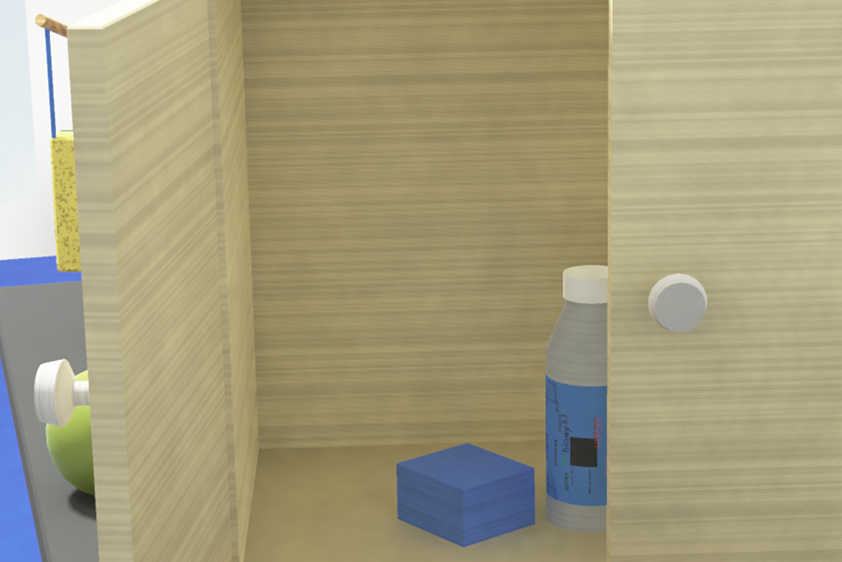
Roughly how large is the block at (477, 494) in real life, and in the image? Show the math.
Physical size: about 7.4 cm
Edges: (397, 494), (534, 494)
Size in pixels = 534 - 397 = 137 px
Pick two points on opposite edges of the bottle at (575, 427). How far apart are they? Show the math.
Physical size: about 14.0 cm
Edges: (575, 530), (577, 266)
Size in pixels = sqrt((577 - 575)^2 + (530 - 266)^2) = 264 px
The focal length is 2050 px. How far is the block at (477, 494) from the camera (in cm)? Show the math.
Depth = focal length * physical size / size in pixels = 2050 * 7.4 / 137 = 110.7 cm
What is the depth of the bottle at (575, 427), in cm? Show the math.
Depth = focal length * physical size / size in pixels = 2050 * 14.0 / 264 = 108.7 cm
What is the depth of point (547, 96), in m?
1.175
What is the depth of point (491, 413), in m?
1.222
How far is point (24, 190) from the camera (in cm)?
642.0
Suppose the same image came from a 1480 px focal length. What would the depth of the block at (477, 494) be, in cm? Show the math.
Depth = focal length * physical size / size in pixels = 1480 * 7.4 / 137 = 79.9 cm
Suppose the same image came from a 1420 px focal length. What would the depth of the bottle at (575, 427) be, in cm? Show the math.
Depth = focal length * physical size / size in pixels = 1420 * 14.0 / 264 = 75.3 cm
